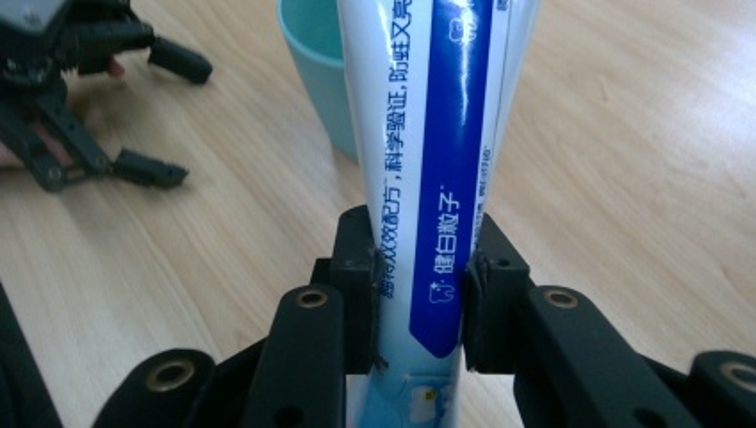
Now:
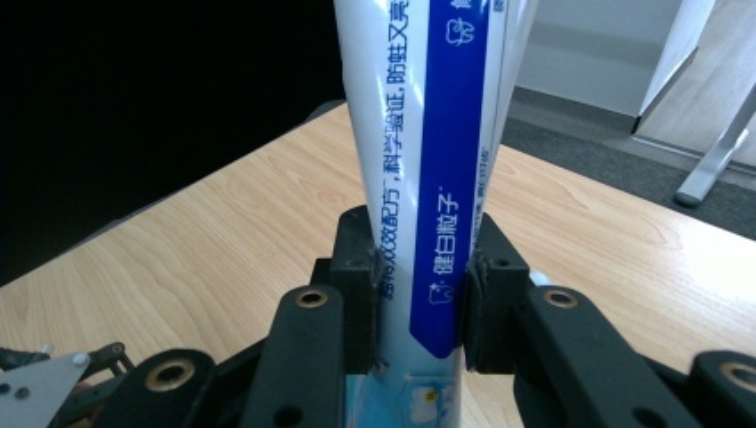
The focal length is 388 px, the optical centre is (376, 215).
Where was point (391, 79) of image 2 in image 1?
moved
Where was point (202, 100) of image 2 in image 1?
out of view
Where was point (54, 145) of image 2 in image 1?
out of view
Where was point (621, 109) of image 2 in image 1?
out of view
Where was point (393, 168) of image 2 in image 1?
moved
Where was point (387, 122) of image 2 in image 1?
moved
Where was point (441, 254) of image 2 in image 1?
moved
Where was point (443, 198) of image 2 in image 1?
moved
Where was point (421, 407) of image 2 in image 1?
moved
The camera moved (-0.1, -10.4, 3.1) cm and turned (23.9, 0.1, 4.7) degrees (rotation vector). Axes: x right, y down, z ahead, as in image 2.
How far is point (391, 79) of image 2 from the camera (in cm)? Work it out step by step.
In image 1: it moved, so can't triangulate
Depth by eye ≈ 6.8 cm
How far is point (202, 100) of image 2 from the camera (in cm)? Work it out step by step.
In image 1: out of view, so can't triangulate
Depth by eye ≈ 72.5 cm
